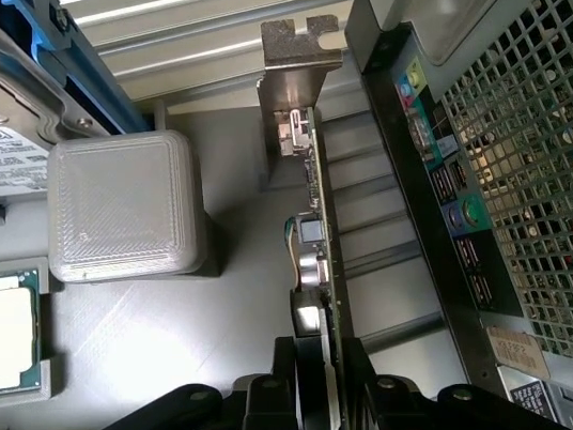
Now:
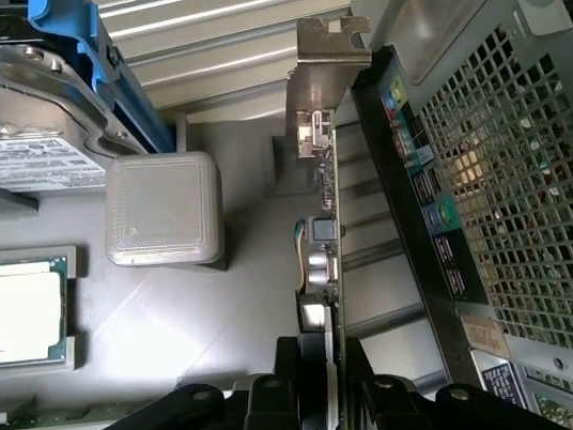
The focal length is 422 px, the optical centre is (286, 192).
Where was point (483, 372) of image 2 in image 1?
[512, 391]
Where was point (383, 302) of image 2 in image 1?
[398, 310]
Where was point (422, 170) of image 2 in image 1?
[443, 164]
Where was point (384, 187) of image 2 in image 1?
[399, 183]
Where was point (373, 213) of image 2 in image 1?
[387, 212]
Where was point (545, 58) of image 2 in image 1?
out of view
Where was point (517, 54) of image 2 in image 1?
out of view
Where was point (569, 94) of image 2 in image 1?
out of view
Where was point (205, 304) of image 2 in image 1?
[201, 312]
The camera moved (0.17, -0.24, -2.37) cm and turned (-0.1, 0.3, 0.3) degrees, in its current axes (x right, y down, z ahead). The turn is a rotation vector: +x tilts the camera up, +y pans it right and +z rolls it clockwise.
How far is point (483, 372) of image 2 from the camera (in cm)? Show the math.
Match in image 1: (512, 391)
Lens distortion: small
Without the rotation = (512, 391) rotated by (0.1, -0.3, -0.3) degrees = (510, 388)
Parallax in x = 510 - 483 = 27 px
Pixels from centre = 510 - 286 = 224 px
Depth = (focal length * move right - pixels from centre * move ahead) / parallax = (422 * 0.17 - 224 * (-2.37)) / 27 = (71.74 - (-530.88)) / 27 = 602.62 / 27 = 22.3 cm
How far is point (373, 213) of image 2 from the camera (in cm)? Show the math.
Match in image 1: (387, 212)
Lens distortion: small
Without the rotation = (387, 212) rotated by (0.1, -0.3, -0.3) degrees = (385, 211)
Parallax in x = 385 - 373 = 12 px
Pixels from centre = 385 - 286 = 99 px
Depth = (focal length * move right - pixels from centre * move ahead) / parallax = (422 * 0.17 - 99 * (-2.37)) / 12 = (71.74 - (-234.63)) / 12 = 306.37 / 12 = 25.5 cm
